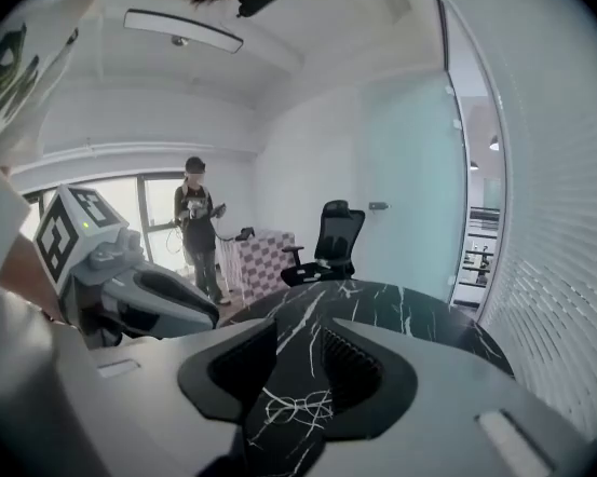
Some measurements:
Depth check: which is nearer the camera, point column 227, row 291 or the black office chair seen at column 328, row 250?
Answer:
the black office chair seen at column 328, row 250
From the camera, how far is the checked cloth seen at column 263, row 255?
Answer:
about 1.54 m
Say the depth of point column 439, row 205.
Answer:
about 1.16 m
Less than 1 m between the lens and point column 215, row 165? True or false?
Answer:
false
What's the distance from my viewpoint to point column 351, row 123?
Answer:
about 1.54 m
